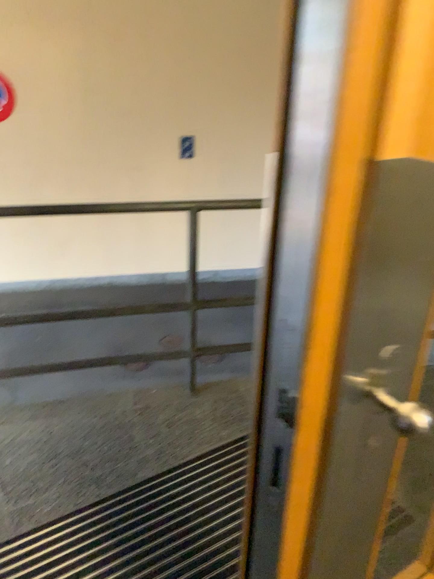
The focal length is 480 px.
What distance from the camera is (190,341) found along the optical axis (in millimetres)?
2203

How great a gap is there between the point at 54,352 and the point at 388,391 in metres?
3.93

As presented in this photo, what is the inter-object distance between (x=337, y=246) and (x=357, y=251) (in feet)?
0.12

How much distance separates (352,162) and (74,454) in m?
1.78

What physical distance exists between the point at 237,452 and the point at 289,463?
4.41 ft

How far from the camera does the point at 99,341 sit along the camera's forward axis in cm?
431

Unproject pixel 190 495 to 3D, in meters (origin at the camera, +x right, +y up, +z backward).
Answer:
(-0.10, -0.77, -1.73)

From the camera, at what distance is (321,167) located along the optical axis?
1.52ft

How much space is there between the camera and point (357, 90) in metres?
0.44

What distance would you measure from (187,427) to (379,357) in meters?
1.56

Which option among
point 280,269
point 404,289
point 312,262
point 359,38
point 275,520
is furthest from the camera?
point 275,520

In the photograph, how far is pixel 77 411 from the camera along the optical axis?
2121mm

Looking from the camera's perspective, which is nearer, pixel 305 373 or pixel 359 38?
pixel 359 38

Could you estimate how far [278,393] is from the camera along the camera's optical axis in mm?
592

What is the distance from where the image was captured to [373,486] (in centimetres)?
77

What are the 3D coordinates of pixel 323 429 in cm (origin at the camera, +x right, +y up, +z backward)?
(14, -19, -61)

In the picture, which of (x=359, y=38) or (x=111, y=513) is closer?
(x=359, y=38)

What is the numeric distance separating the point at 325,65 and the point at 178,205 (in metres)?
1.56

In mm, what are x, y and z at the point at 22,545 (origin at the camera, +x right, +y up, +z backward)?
(-623, -842, -1540)

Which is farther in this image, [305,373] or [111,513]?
[111,513]

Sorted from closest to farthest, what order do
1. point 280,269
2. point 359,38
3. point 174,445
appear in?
point 359,38 → point 280,269 → point 174,445

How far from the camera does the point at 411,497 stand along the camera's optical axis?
1773 mm

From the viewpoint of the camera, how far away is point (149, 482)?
1.79 meters
